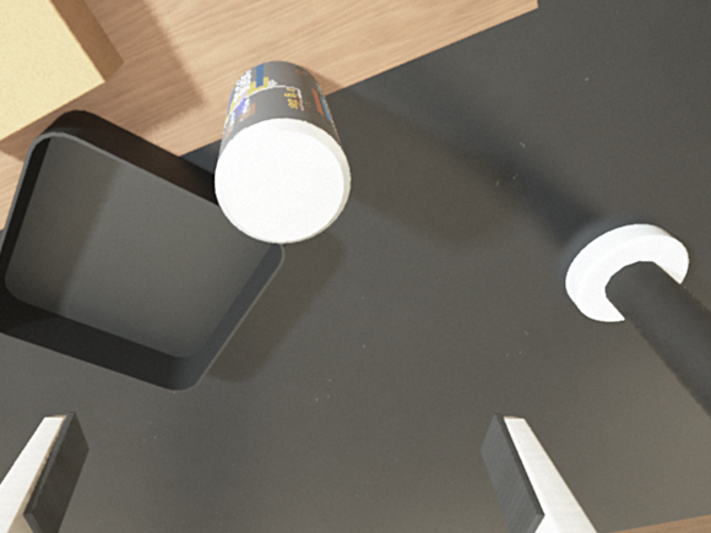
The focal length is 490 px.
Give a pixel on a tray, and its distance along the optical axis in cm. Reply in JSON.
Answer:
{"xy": [123, 257], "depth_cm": 37.6}

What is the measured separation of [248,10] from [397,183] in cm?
15.9

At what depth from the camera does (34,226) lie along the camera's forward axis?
348 millimetres

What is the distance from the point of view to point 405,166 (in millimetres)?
375

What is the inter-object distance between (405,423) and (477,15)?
404 mm

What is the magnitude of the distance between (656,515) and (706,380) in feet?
1.723

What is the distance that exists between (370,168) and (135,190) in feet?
0.574

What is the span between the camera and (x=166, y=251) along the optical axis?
380mm

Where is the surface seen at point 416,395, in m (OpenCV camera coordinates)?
(0.062, 0.135, 0.530)

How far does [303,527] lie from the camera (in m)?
0.659

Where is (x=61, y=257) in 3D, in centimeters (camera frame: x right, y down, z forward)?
(-23.4, -0.7, 36.7)

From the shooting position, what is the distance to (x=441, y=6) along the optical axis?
0.317 meters

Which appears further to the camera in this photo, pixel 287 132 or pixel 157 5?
pixel 157 5

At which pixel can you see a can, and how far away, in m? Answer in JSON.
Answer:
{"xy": [281, 156], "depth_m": 0.226}

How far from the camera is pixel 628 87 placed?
1.212 ft

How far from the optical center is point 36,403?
459 mm

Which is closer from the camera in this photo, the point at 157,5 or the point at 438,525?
the point at 157,5

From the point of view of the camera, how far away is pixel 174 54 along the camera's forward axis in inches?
11.92
